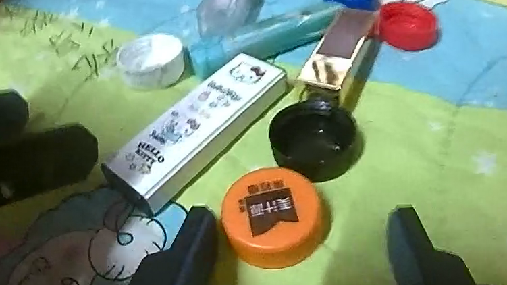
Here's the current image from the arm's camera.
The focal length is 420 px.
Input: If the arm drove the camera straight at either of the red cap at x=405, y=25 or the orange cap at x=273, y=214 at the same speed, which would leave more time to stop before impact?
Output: the red cap
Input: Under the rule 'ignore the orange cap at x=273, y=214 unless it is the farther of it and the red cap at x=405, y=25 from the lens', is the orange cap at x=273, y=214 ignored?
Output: yes
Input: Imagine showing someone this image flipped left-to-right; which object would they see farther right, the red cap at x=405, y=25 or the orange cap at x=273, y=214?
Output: the orange cap
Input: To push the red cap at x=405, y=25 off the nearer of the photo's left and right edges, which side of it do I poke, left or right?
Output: left
